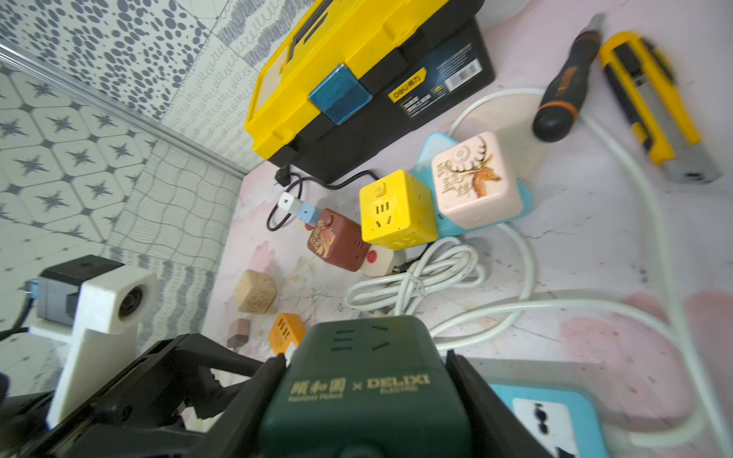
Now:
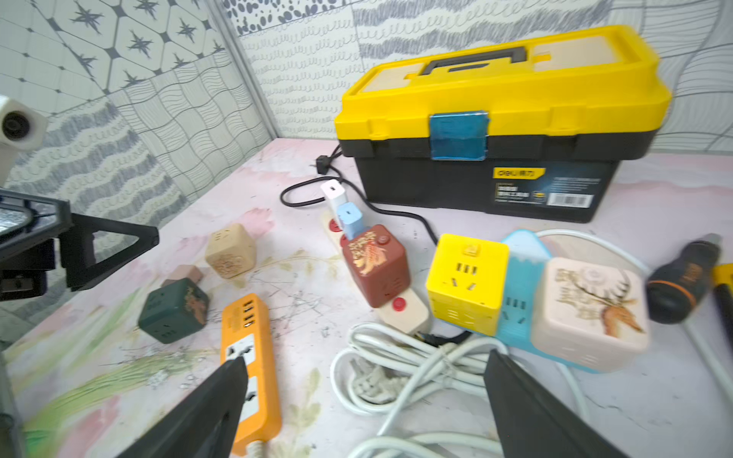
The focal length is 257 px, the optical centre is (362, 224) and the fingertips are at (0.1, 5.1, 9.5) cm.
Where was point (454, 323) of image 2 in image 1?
[410, 246]
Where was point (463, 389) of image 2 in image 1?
[436, 289]
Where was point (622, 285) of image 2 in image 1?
[481, 148]
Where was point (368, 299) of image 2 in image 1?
[347, 268]
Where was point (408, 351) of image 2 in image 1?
[391, 287]
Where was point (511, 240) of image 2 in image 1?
[425, 150]
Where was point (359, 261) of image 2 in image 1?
[320, 249]
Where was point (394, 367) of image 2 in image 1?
[386, 304]
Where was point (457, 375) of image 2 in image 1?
[425, 283]
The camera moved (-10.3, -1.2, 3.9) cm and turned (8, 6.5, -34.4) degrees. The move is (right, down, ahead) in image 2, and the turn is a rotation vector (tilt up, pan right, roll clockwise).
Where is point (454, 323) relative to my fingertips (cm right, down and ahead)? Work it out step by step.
In image 1: (410, 246)
Lens distortion: small
Without the rotation = (410, 246) rotated by (-8, -6.5, 34.4) degrees = (351, 296)
Disparity in x = 351 − 454 = -103 px
Pixels from centre = 351 − 362 = -11 px
Depth = (focal length × move right − pixels from centre × move ahead) / disparity = (257 × (-10.3) − (-11) × 3.9) / (-103) = (-2647.1 − (-42.9)) / (-103) = -2604.2 / (-103) = 25.3 cm
Right of the camera ≈ 9.1 cm
Down from the camera ≈ 9.1 cm
Offset = (right, down, depth) − fingertips = (9.1, 9.1, 25.3) − (0.1, 5.1, 9.5) = (9.0, 4.0, 15.8) cm
Between the fingers? no
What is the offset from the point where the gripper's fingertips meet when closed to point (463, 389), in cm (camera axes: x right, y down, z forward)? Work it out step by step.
In image 1: (436, 289)
Lens distortion: small
Without the rotation = (436, 289) rotated by (-8, -6.5, 34.4) degrees = (348, 349)
Disparity in x = 348 − 463 = -115 px
Pixels from centre = 348 − 362 = -14 px
Depth = (focal length × move right − pixels from centre × move ahead) / disparity = (257 × (-10.3) − (-14) × 3.9) / (-115) = (-2647.1 − (-54.6)) / (-115) = -2592.5 / (-115) = 22.5 cm
Right of the camera ≈ 8.9 cm
Down from the camera ≈ 13.5 cm
Offset = (right, down, depth) − fingertips = (8.9, 13.5, 22.5) − (0.1, 5.1, 9.5) = (8.8, 8.4, 13.0) cm
Between the fingers? no
